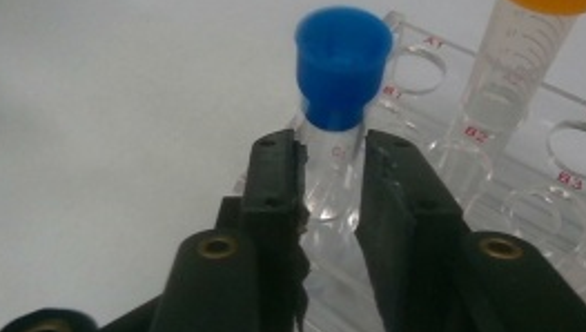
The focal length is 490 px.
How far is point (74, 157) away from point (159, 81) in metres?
0.053

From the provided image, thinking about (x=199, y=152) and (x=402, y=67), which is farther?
(x=199, y=152)

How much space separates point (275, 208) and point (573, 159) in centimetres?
8.4

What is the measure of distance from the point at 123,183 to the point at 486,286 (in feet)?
0.549

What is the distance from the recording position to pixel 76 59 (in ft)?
0.791

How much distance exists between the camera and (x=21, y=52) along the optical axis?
245 millimetres

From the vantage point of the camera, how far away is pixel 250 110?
0.221 meters

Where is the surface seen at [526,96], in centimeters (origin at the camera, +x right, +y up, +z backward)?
(5.5, 1.6, -11.5)

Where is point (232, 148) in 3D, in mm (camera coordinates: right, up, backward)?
(-26, 8, -209)

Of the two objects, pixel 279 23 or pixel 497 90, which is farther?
pixel 279 23

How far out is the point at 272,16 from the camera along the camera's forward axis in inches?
9.98

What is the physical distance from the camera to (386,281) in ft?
0.280

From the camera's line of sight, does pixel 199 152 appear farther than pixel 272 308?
Yes

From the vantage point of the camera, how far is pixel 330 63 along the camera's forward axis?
0.064 m

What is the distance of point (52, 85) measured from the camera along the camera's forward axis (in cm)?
23.2

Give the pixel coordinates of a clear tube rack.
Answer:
(580, 132)

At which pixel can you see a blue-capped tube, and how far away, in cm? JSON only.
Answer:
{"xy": [344, 65], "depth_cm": 6.4}

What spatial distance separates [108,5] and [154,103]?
81mm

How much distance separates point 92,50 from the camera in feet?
0.801
